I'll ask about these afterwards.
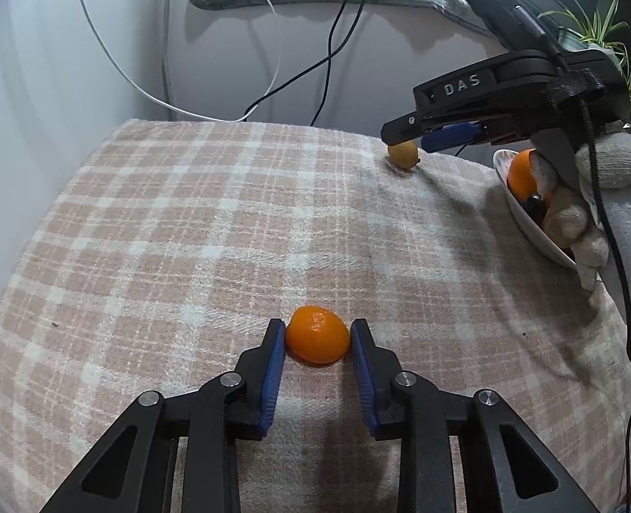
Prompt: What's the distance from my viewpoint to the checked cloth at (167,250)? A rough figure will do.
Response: Roughly 14cm.

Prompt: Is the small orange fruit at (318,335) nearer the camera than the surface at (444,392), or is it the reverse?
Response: The surface at (444,392).

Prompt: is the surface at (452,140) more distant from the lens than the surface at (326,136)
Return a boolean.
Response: False

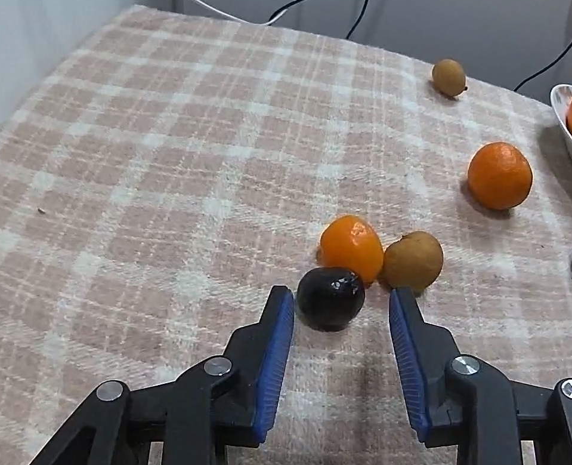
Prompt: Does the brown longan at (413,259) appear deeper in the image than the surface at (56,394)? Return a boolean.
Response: True

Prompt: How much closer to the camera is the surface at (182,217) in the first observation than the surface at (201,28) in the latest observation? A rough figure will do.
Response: 10cm.

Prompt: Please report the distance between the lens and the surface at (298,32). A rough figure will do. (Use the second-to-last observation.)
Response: Roughly 27cm.

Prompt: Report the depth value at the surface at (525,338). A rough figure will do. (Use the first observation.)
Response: Roughly 14cm.

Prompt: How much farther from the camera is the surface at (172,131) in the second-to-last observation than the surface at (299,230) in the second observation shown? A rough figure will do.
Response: 5cm.

